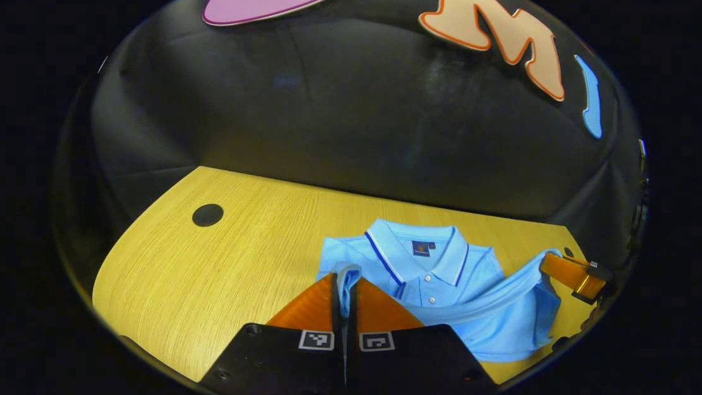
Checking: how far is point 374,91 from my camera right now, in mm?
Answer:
232 mm.
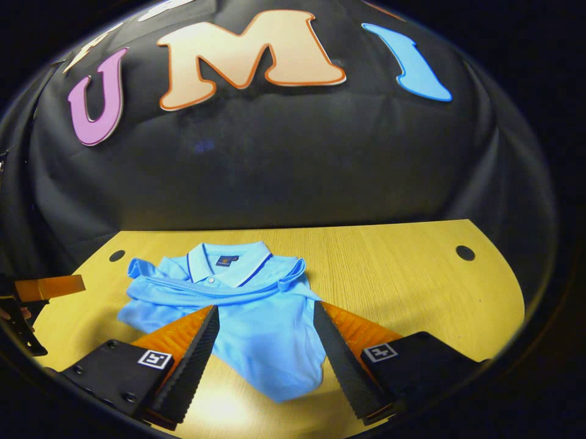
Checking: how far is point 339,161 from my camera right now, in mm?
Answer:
352 mm.
